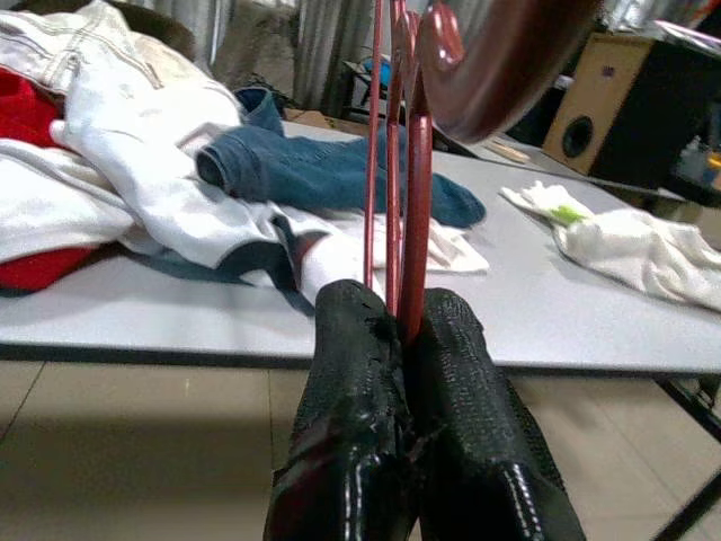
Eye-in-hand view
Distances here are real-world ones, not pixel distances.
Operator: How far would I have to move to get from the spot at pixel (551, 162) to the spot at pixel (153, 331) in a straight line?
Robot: Around 117.6 cm
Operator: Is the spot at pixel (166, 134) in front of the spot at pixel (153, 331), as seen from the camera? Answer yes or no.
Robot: No
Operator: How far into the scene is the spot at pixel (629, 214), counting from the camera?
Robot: Around 60.3 cm
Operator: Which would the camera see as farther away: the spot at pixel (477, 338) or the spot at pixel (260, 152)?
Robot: The spot at pixel (260, 152)
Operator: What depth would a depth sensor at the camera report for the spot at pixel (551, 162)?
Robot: Around 122.0 cm
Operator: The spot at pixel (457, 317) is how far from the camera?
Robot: Around 7.8 cm
